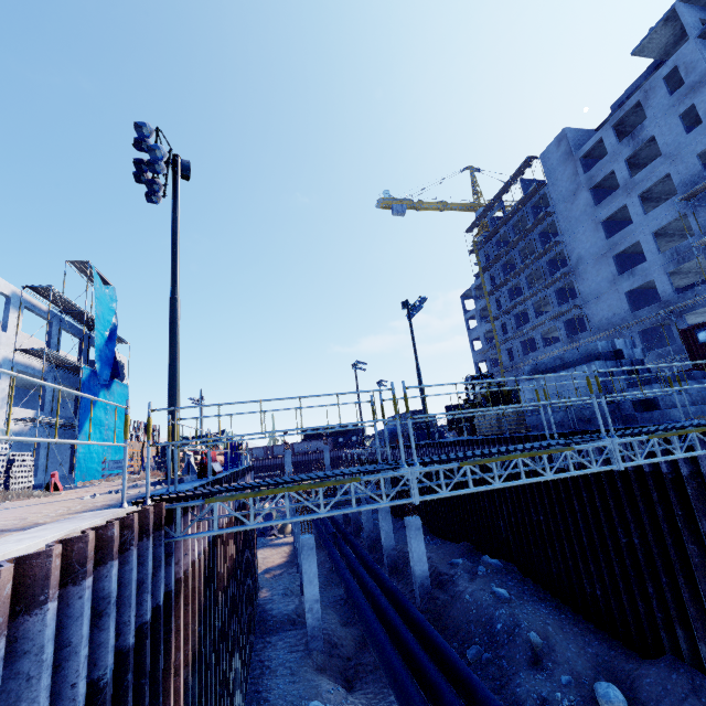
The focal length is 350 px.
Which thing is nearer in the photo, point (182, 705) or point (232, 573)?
point (182, 705)

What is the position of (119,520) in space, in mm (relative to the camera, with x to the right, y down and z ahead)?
(-2502, 1792, 3785)

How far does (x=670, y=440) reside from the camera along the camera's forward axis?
9508 millimetres

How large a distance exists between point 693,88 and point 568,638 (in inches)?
1579

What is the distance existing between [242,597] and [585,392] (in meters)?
14.4

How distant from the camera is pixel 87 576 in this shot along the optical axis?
115 inches

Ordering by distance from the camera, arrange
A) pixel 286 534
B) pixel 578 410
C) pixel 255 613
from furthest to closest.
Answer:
pixel 286 534
pixel 255 613
pixel 578 410

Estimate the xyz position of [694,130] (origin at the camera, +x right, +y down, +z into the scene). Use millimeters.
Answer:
(27383, -17828, 28312)

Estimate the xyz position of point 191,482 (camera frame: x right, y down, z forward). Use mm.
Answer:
(-4135, 3316, 9031)

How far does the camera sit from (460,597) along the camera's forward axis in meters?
14.9

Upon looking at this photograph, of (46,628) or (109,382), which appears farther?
(109,382)

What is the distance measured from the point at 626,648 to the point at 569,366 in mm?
9156

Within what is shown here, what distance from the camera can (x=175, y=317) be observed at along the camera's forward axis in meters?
11.3

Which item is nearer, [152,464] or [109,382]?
[109,382]

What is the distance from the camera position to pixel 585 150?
37906mm

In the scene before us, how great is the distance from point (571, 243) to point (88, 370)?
48364mm

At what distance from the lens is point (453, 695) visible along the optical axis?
909 centimetres

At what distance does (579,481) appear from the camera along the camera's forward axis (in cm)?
1230

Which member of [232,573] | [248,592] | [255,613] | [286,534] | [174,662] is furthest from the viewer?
[286,534]

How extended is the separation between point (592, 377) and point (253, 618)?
17.4 metres

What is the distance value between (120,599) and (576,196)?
49.2 meters

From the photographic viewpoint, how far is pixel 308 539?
15.5m

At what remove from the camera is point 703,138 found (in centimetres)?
2778
